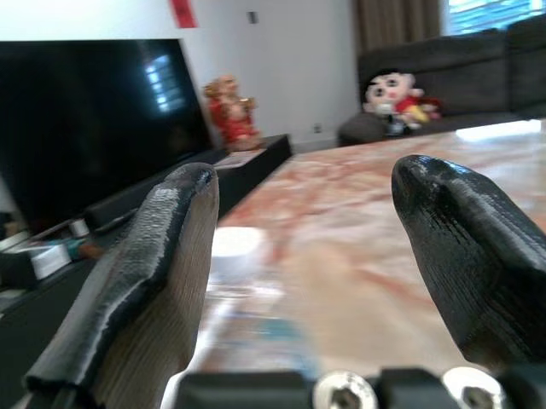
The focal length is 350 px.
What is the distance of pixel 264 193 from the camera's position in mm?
680

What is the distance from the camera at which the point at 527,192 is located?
429 millimetres

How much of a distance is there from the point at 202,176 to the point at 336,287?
294 mm

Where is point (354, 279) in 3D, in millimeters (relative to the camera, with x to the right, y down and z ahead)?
(85, 82, 355)

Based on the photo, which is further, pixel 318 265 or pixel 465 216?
pixel 318 265

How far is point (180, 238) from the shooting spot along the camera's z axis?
62 mm

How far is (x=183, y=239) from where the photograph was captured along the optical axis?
6.3 cm

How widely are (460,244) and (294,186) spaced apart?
2.008ft

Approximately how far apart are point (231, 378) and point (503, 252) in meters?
0.049

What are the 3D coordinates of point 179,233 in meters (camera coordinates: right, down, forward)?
(-0.017, 0.006, 0.062)

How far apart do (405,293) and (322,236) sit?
15.6 centimetres

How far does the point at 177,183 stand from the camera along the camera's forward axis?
0.076 meters

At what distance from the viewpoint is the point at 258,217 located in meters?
0.570

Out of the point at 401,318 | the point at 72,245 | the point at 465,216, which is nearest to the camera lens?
the point at 465,216

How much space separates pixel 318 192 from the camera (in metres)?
0.609

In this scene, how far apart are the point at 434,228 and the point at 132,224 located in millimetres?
63

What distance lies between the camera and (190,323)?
0.069m

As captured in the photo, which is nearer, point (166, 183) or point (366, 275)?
point (166, 183)

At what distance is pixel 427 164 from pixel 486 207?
0.022m

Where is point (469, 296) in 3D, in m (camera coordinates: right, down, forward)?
(0.038, 0.019, 0.066)

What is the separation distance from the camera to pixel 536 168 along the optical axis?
48.4 centimetres

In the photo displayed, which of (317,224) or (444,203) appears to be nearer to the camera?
(444,203)

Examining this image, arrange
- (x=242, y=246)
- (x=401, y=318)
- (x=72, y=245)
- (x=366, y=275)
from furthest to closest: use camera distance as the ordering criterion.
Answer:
1. (x=72, y=245)
2. (x=366, y=275)
3. (x=401, y=318)
4. (x=242, y=246)
